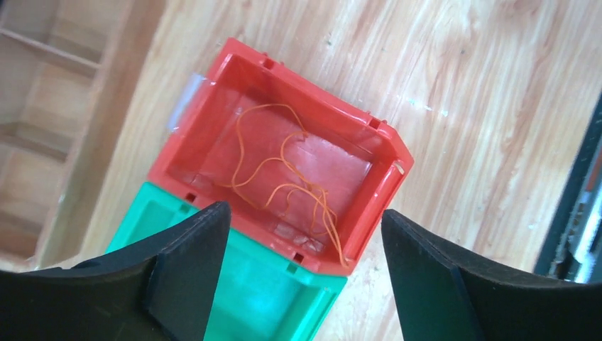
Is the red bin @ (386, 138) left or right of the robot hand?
right

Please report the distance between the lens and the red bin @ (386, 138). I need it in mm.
I'd say 227 mm.

